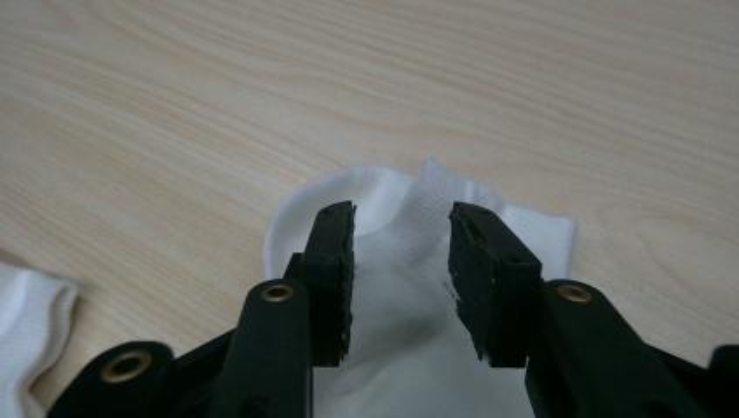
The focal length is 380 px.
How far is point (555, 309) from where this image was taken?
64 millimetres

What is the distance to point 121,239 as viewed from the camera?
0.147 m

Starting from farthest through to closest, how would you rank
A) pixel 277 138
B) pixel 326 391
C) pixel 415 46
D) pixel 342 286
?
pixel 415 46, pixel 277 138, pixel 326 391, pixel 342 286

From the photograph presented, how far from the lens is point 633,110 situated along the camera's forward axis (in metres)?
0.168

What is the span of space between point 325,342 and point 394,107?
126mm

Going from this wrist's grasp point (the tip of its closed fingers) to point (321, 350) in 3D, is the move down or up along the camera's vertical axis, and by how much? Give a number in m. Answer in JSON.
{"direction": "down", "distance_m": 0.021}

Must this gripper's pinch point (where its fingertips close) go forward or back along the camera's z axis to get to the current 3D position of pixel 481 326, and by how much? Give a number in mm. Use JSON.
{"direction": "back", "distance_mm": 36}

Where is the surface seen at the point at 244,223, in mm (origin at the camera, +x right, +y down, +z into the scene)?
(-48, 6, 148)

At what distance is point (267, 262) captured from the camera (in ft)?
0.448

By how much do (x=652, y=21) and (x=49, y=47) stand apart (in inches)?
12.58

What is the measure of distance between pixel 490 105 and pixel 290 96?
93mm

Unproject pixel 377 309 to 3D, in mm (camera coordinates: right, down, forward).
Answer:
(2, 30, 111)

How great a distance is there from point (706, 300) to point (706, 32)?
146 mm

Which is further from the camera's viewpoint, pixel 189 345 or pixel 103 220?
pixel 103 220

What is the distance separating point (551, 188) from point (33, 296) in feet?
0.635

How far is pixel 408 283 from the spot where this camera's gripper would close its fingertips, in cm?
1.7

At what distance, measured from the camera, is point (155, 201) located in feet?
0.506

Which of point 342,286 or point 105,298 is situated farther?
point 105,298

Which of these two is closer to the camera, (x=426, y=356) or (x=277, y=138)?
(x=426, y=356)

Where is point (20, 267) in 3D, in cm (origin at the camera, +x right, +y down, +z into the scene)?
(-13.2, 2.2, 14.3)

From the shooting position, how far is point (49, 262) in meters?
0.143

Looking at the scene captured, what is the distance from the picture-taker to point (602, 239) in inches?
5.50

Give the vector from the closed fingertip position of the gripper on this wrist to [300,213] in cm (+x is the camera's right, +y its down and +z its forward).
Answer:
(-3.3, -0.5, 2.5)

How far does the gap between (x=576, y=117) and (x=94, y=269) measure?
0.677 ft

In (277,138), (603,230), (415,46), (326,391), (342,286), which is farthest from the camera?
(415,46)

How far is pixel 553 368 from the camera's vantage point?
0.202 ft

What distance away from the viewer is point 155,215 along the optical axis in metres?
0.151
